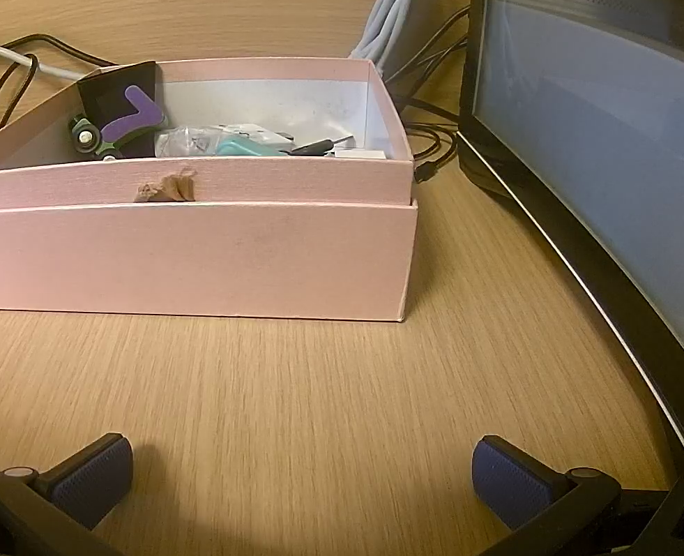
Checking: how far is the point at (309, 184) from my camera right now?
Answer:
The camera is 7.1 inches from the point at (309, 184).
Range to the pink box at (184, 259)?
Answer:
That's 7.4 inches.
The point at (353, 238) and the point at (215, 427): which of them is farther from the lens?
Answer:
Looks like the point at (353, 238).
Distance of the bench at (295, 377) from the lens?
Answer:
About 7.3 inches.
